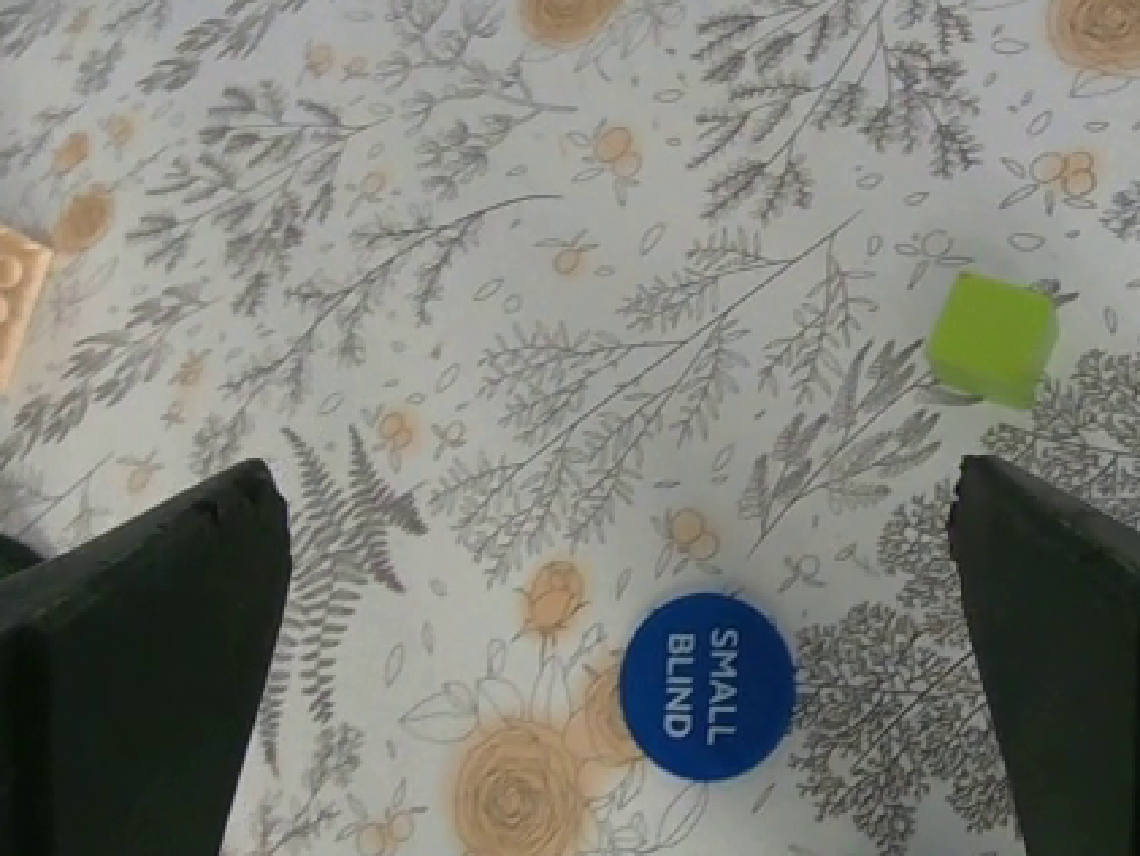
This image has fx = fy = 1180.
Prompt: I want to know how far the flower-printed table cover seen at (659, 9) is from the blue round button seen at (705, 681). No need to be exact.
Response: Looks like 22 cm.

